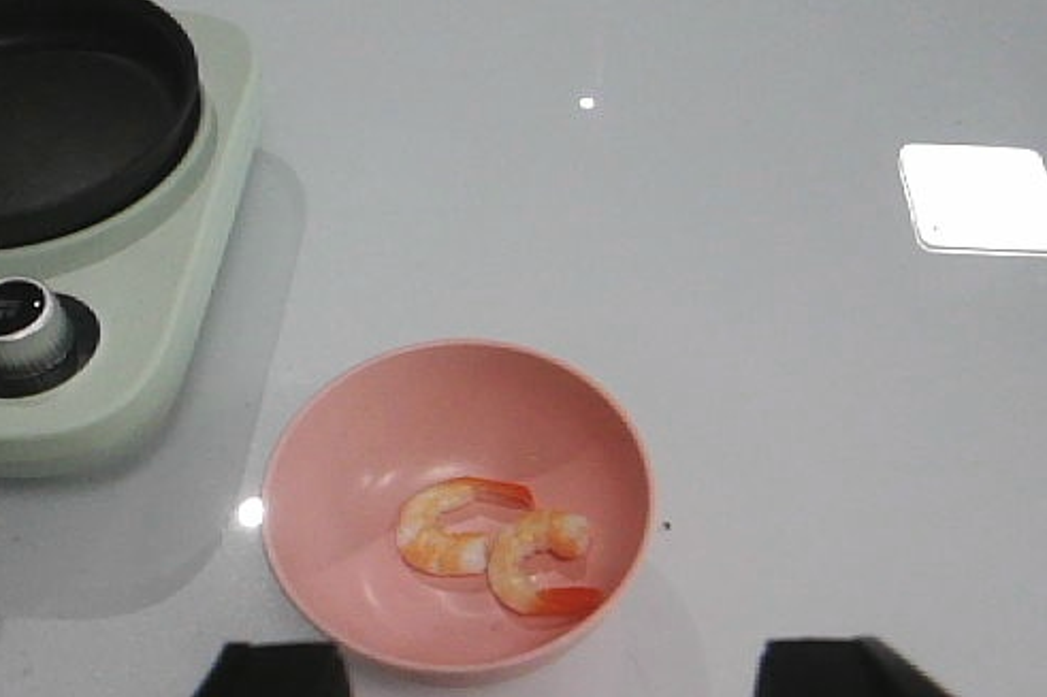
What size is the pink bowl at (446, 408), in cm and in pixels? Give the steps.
Real span ~ 13.1 cm
Opposite edges: (265, 511), (651, 511)
Span in pixels = 651 - 265 = 386 px
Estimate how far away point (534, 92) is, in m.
0.580
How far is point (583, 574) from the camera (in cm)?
38.5
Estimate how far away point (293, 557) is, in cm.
35.6
